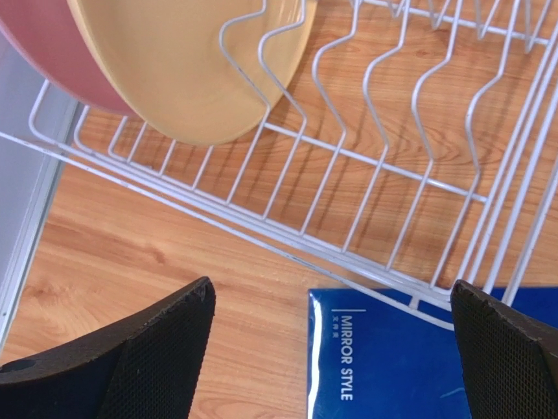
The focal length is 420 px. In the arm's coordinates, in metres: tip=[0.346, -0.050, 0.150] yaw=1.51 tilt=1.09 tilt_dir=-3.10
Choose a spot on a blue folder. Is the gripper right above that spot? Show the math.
Blue folder: pixel (406, 381)
Spot straight below the gripper: (372, 307)
Error right in the image ≈ 0.020 m
Error up in the image ≈ -0.046 m
Image right, in the arm's axes = (cos(yaw), sin(yaw)) = (cos(1.51), sin(1.51)) = (0.061, 0.998)
Image up, in the arm's axes = (-sin(yaw), cos(yaw)) = (-0.998, 0.061)
Move = error right × image right + error up × image up = 0.020 × (0.061, 0.998) + (-0.046) × (-0.998, 0.061) = (0.047, 0.017) m
Target = tip + move = (0.346, -0.050) + (0.047, 0.017) = (0.393, -0.033) m
Distance to move = √(0.047² + 0.017²) = 0.050 m
Lined up (within 0.02 m)? 0.050 ≥ 0.02, so no
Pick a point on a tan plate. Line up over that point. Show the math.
Tan plate: pixel (196, 67)
Spot straight below the gripper: (372, 307)
Error right in the image ≈ -0.096 m
Error up in the image ≈ 0.137 m
Image right, in the arm's axes = (cos(yaw), sin(yaw)) = (cos(1.51), sin(1.51)) = (0.061, 0.998)
Image up, in the arm's axes = (-sin(yaw), cos(yaw)) = (-0.998, 0.061)
Move = error right × image right + error up × image up = -0.096 × (0.061, 0.998) + 0.137 × (-0.998, 0.061) = (-0.143, -0.087) m
Target = tip + move = (0.346, -0.050) + (-0.143, -0.087) = (0.203, -0.137) m
Distance to move = √((-0.143)² + (-0.087)²) = 0.167 m
Lined up before moving (within 0.02 m)? 0.167 ≥ 0.02, so no
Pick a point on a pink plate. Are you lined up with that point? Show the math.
Pink plate: pixel (39, 49)
Spot straight below the gripper: (372, 307)
Error right in the image ≈ -0.142 m
Error up in the image ≈ 0.114 m
Image right, in the arm's axes = (cos(yaw), sin(yaw)) = (cos(1.51), sin(1.51)) = (0.061, 0.998)
Image up, in the arm's axes = (-sin(yaw), cos(yaw)) = (-0.998, 0.061)
Move = error right × image right + error up × image up = -0.142 × (0.061, 0.998) + 0.114 × (-0.998, 0.061) = (-0.122, -0.135) m
Target = tip + move = (0.346, -0.050) + (-0.122, -0.135) = (0.224, -0.185) m
Distance to move = √((-0.122)² + (-0.135)²) = 0.182 m
Lined up (within 0.02 m)? 0.182 ≥ 0.02, so no
